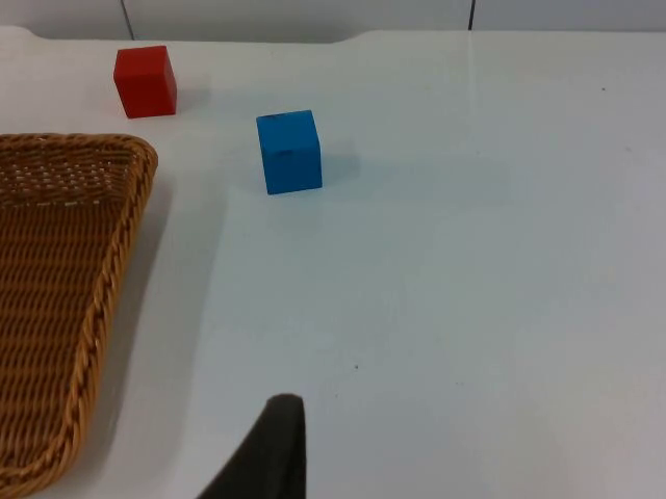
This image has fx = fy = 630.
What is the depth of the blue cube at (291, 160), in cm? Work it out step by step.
Real size ≈ 6.6 cm
Opposite edges: (285, 114), (296, 190)
Apparent size = √((296 - 285)² + (190 - 114)²) = 77 px
Distance = focal length × real size / apparent size = 630 × 6.6 / 77 = 54.0 cm
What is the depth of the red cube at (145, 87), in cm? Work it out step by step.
Real size ≈ 6.5 cm
Opposite edges: (141, 48), (148, 115)
Apparent size = √((148 - 141)² + (115 - 48)²) = 67 px
Distance = focal length × real size / apparent size = 630 × 6.5 / 67 = 61.1 cm
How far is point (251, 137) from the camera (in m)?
0.620
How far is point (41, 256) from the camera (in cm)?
50.7
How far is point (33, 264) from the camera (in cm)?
50.2
